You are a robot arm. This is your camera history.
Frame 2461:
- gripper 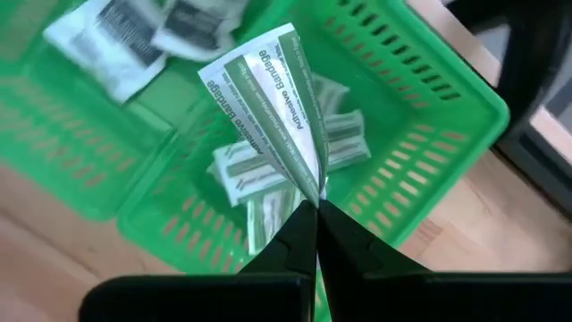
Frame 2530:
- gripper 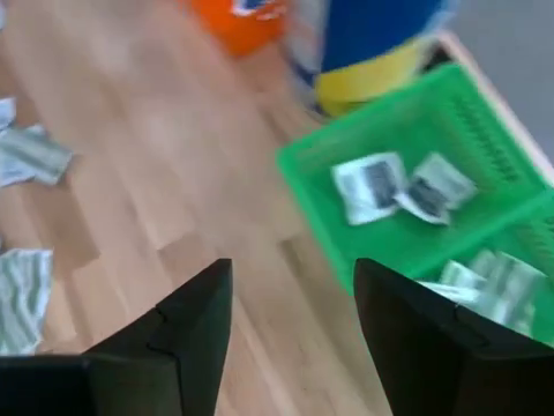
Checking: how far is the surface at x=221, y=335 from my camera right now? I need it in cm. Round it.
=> 9 cm
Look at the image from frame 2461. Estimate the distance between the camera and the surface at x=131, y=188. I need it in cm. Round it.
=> 13 cm
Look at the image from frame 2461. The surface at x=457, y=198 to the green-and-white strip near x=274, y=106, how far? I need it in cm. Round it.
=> 16 cm
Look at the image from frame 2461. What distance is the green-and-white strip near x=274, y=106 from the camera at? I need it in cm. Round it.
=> 10 cm
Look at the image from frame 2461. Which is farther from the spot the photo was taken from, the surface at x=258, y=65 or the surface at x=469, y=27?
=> the surface at x=469, y=27
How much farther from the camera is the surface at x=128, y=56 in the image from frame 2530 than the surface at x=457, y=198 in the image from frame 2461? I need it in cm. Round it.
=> 15 cm
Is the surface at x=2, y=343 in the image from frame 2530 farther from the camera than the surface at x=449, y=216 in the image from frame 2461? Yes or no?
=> yes
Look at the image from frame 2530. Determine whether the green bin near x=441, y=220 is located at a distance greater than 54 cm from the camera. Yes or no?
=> no
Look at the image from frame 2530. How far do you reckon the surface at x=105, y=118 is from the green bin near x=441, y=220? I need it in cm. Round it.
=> 31 cm
